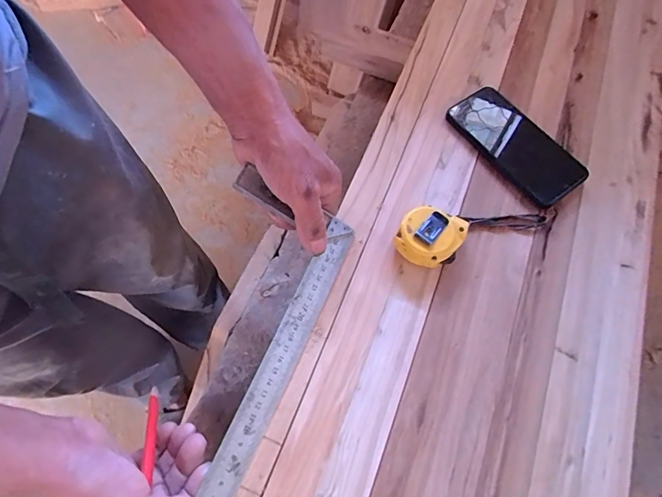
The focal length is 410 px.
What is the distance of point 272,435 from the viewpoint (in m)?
0.333

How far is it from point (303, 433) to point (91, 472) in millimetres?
150

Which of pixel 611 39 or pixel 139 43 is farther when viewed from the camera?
pixel 139 43

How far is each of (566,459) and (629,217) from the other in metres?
0.261

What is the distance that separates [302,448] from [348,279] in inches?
5.95

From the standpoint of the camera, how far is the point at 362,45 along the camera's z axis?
2.075 ft

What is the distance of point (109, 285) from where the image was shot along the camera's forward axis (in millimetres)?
637

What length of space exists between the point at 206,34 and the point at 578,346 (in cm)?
41.4

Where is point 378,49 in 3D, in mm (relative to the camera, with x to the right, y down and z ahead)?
(72, -304, 627)

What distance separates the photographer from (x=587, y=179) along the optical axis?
44.6 cm

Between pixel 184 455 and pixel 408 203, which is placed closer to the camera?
pixel 184 455

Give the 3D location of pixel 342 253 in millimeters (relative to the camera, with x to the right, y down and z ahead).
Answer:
(11, 5, 402)

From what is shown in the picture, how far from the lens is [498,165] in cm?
46.2

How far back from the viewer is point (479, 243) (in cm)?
41.8

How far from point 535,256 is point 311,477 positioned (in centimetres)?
29.5

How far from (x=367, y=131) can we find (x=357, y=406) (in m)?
0.399

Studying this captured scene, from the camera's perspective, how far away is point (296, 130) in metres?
0.343

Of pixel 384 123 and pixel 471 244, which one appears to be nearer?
pixel 471 244

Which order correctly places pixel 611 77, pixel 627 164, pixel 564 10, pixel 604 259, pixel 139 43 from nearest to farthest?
1. pixel 604 259
2. pixel 627 164
3. pixel 611 77
4. pixel 564 10
5. pixel 139 43

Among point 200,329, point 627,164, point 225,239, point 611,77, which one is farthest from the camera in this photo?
point 225,239

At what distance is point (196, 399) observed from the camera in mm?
478

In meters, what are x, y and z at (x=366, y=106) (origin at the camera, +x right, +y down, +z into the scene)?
(0.054, -0.215, 0.620)

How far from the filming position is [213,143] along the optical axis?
141.2 centimetres
